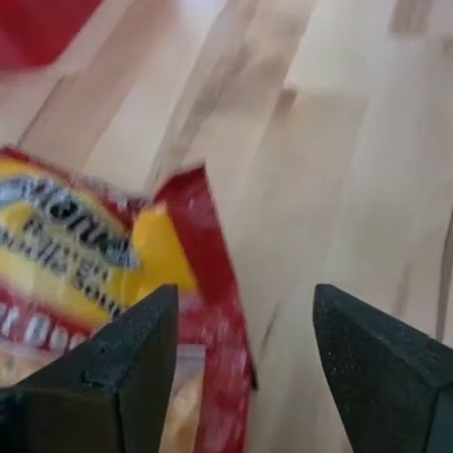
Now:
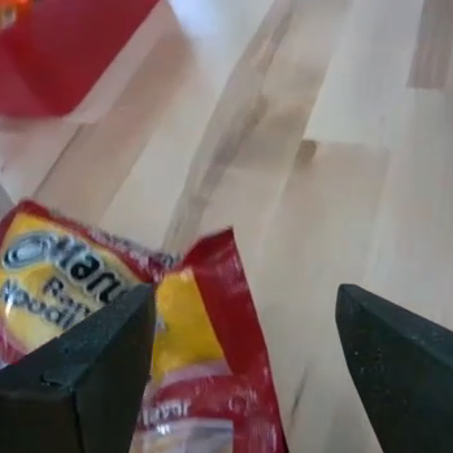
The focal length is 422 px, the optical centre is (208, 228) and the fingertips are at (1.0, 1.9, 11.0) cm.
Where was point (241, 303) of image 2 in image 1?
[213, 237]
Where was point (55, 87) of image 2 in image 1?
[36, 37]
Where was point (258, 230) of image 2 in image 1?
[237, 174]
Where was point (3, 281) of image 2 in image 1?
out of view
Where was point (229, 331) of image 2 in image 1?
[201, 265]
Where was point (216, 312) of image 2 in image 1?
[189, 246]
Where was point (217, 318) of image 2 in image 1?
[191, 253]
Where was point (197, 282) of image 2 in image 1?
[171, 218]
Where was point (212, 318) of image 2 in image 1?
[186, 253]
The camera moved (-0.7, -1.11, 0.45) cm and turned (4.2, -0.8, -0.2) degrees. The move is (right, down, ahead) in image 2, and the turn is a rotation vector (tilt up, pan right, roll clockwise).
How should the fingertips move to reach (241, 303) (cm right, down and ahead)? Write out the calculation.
Match in image 1: (213, 237)
Lens distortion: small
Corrected for the turn = (213, 237) rotated by (-4.2, 0.8, 0.2) degrees = (219, 268)
Disparity in y = 268 - 303 = -35 px
Pixels from centre = 268 - 228 = 40 px
Depth = (focal length * move down - pixels from centre * move ahead) / disparity = (422 * (-1.11) - 40 * 0.45) / (-35) = (-468.42 - 18) / (-35) = -486.42 / (-35) = 13.9 cm
Right of the camera = (x - centre x) * depth / focal length = (241 - 208) * 13.9 / 422 = 1.1 cm
Down from the camera = (y - centre y) * depth / focal length = (303 - 228) * 13.9 / 422 = 2.5 cm
From the fingertips = (right, down, depth) - fingertips = (1.1, 2.5, 13.9) - (1.0, 1.9, 11.0) = (0.1, 0.6, 2.9) cm
Between the fingers? no
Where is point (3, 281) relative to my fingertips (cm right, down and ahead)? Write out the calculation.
Match in image 1: out of view, so can't triangulate
Estimated depth ~ 15.8 cm
Right of the camera = (x - centre x) * depth / focal length = (3 - 208) * 15.8 / 422 = -7.7 cm
Down from the camera = (y - centre y) * depth / focal length = (281 - 228) * 15.8 / 422 = 2.0 cm
From the fingertips = (right, down, depth) - fingertips = (-7.7, 2.0, 15.8) - (1.0, 1.9, 11.0) = (-8.7, 0.1, 4.8) cm
Between the fingers? no
